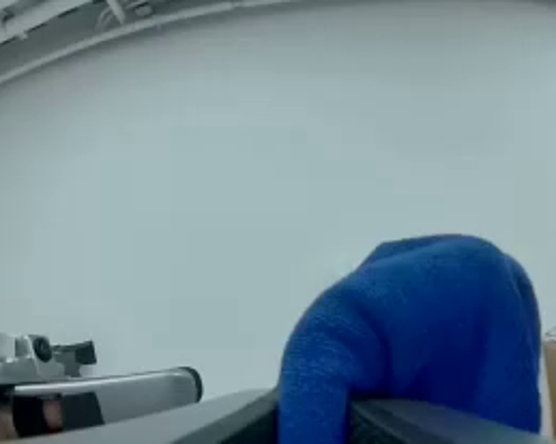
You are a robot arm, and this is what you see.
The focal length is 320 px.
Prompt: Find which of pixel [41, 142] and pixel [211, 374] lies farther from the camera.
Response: pixel [41, 142]

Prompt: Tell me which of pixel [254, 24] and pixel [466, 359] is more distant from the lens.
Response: pixel [254, 24]

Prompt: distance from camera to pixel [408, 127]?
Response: 4.2 ft

